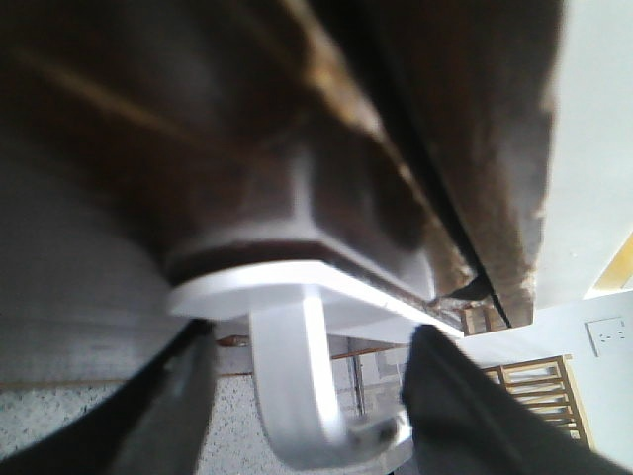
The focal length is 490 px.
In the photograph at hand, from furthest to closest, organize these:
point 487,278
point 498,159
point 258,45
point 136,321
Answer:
point 487,278 > point 136,321 > point 498,159 > point 258,45

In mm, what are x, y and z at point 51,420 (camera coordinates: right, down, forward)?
(-122, 93, 227)

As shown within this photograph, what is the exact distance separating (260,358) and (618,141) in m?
0.07

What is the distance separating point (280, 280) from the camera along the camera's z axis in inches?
3.26

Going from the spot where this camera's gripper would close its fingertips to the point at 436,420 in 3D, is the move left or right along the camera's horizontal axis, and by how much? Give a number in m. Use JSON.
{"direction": "right", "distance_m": 0.024}

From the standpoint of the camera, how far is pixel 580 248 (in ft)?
0.49

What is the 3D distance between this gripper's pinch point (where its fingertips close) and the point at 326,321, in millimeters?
11

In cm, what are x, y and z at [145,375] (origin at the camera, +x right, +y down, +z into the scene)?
(-3.0, 2.8, 8.6)

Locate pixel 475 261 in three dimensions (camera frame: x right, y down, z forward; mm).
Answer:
(38, 10, 116)

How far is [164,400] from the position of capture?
3.09 inches

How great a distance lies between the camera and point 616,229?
133 millimetres

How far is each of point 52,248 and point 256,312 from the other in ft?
0.14

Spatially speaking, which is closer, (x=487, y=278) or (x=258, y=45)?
(x=258, y=45)

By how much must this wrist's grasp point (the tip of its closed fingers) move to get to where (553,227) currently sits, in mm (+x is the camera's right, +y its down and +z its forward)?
(59, -31, 6)

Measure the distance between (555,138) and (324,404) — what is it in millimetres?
61

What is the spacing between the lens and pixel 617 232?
0.14 metres

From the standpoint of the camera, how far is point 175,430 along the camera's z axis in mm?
80

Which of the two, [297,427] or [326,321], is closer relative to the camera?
[297,427]

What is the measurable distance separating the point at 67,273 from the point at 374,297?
6.3cm

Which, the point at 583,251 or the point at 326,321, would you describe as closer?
the point at 326,321

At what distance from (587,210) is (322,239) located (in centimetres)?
7.0

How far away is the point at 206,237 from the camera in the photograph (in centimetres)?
7.2

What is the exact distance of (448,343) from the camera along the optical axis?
0.10m

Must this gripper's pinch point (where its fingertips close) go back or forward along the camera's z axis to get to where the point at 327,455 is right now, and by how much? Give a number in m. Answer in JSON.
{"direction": "back", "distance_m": 0.023}

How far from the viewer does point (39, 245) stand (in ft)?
0.21

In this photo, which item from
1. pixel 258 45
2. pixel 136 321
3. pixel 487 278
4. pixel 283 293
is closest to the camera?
pixel 258 45

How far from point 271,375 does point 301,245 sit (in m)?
0.03
